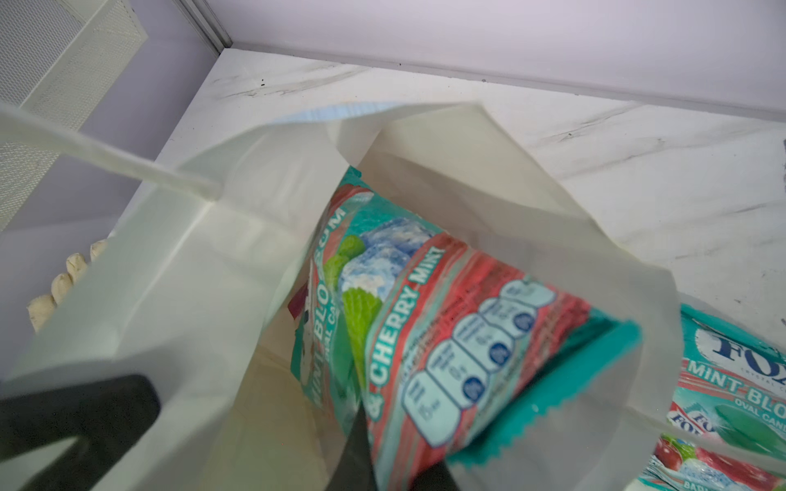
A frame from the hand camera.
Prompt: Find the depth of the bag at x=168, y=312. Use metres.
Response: around 0.076 m

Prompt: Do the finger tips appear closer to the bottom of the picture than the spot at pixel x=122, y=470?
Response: no

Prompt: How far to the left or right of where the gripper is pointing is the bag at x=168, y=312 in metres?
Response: 0.061 m left

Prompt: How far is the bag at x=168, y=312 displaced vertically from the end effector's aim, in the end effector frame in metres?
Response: 0.037 m up

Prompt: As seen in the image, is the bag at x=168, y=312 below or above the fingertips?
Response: above

